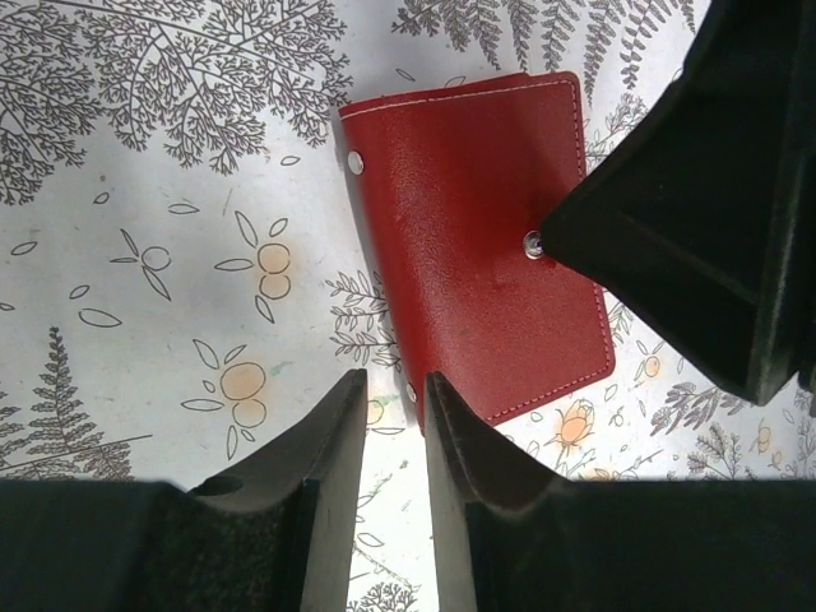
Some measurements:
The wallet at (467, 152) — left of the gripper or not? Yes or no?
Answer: no
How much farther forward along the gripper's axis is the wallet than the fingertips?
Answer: It's 2.3 inches.
